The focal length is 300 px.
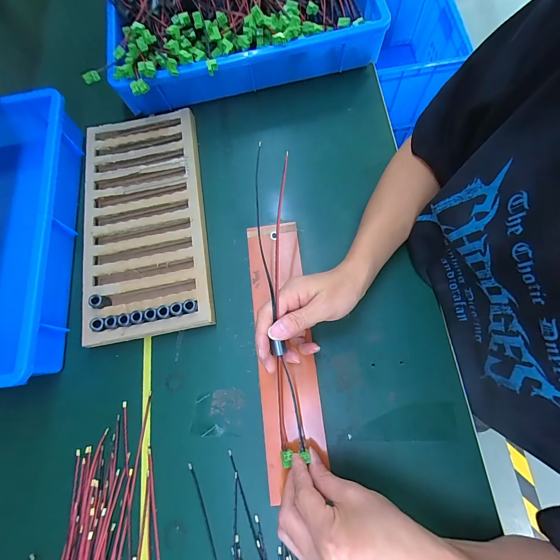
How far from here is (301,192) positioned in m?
0.46

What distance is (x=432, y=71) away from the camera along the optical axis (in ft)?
2.73

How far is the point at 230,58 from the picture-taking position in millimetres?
426

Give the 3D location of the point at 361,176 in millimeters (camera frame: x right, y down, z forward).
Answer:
(123, -157, 460)

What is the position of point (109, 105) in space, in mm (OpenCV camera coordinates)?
(-377, -387, 673)

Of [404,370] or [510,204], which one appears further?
[404,370]

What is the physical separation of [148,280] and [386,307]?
0.32m

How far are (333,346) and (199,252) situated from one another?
8.68 inches

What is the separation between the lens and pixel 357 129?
18.65 inches

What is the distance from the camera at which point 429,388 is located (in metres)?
0.37

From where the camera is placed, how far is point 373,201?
1.253ft

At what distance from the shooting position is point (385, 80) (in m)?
0.84

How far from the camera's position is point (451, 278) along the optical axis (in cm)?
36.3

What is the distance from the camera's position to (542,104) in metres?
0.23

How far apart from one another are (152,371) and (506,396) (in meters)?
0.41

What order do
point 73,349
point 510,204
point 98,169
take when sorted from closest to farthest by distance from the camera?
point 510,204
point 73,349
point 98,169

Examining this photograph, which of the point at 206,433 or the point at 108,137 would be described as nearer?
the point at 206,433

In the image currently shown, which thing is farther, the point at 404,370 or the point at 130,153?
the point at 130,153

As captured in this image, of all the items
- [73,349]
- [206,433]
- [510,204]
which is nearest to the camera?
[510,204]

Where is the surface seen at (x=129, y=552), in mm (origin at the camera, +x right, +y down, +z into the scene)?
(-170, 308, 343)

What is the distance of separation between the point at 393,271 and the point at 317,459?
0.794 ft

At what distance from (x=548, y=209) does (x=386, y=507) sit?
0.904ft

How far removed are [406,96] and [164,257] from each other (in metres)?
0.89
